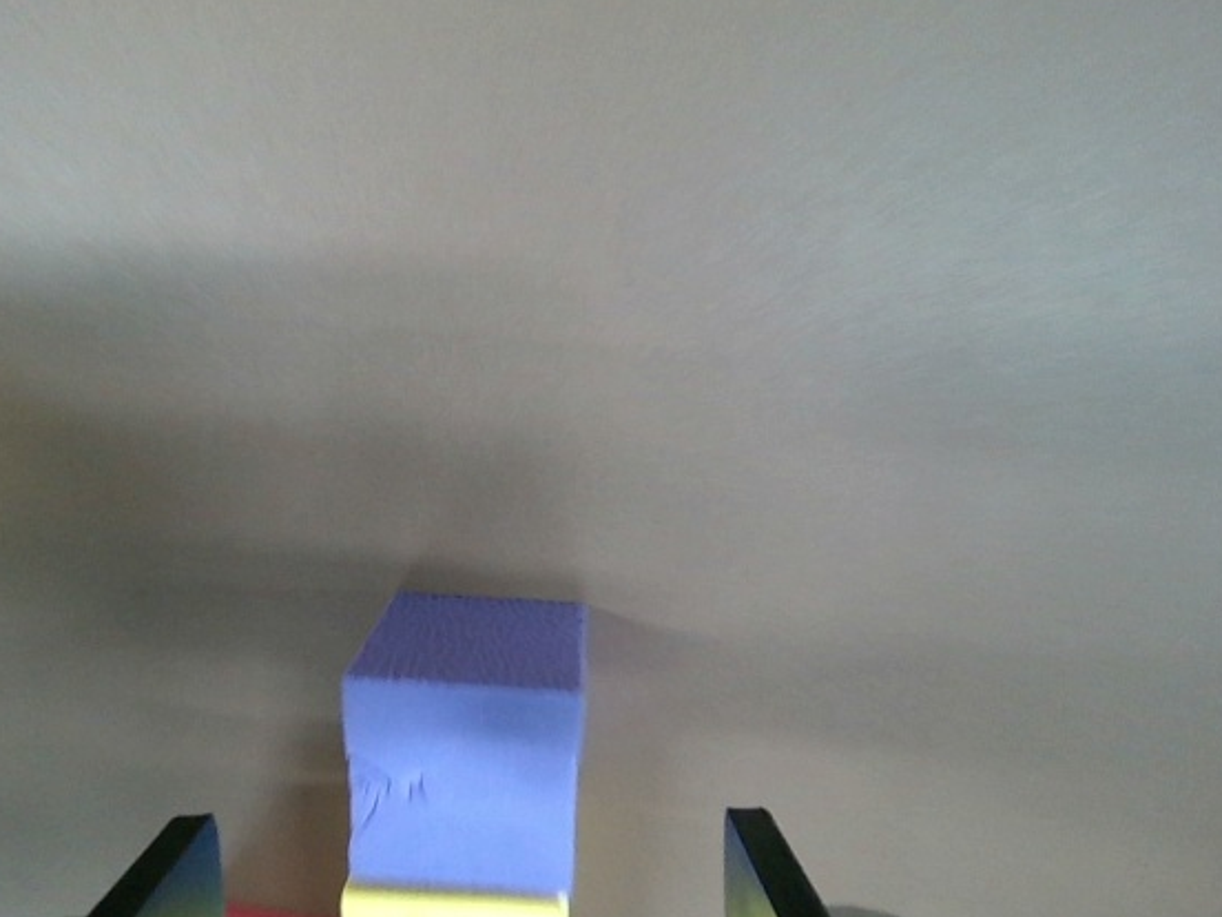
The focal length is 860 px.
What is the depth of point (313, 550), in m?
0.269
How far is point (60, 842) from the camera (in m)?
0.307
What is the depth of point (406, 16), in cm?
22.6
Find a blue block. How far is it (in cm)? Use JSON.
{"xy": [463, 689], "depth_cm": 20.6}
